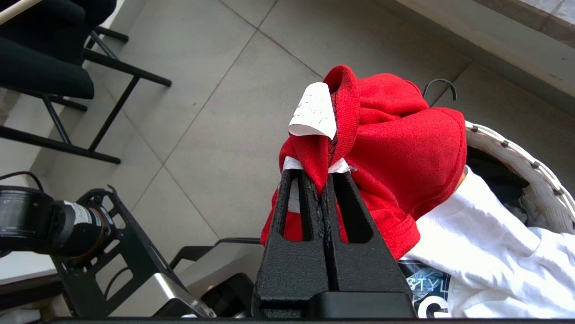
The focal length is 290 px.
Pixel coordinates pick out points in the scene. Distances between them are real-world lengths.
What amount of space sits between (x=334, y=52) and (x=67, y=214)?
2.427 ft

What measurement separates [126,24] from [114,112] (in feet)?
1.475

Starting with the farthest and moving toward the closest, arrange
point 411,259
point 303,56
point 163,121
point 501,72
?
point 163,121
point 303,56
point 501,72
point 411,259

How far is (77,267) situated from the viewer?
0.522 meters

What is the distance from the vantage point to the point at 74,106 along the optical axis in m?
1.324

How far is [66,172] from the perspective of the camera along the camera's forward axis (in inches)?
55.11

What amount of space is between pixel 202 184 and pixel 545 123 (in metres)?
0.951

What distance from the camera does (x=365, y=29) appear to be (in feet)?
2.679

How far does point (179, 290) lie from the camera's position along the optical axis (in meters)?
0.498

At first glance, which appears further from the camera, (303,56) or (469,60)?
(303,56)

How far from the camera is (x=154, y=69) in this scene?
118.2cm

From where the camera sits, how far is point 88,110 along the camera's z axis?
53.61 inches

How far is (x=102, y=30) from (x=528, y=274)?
1521 mm

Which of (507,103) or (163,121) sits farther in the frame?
(163,121)

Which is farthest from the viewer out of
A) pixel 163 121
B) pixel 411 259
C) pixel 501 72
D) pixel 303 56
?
pixel 163 121

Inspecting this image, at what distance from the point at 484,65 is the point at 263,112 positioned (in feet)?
1.981

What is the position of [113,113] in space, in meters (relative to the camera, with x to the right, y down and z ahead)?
(-0.644, -0.175, 1.071)

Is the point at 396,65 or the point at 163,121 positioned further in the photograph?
the point at 163,121

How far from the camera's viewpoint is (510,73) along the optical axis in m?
0.626

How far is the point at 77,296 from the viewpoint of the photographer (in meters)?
0.501

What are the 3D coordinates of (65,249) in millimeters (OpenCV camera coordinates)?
(-365, 144, 475)

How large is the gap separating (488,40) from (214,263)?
74.6 centimetres

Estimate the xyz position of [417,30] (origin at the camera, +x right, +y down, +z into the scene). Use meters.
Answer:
(0.327, -0.335, 0.753)
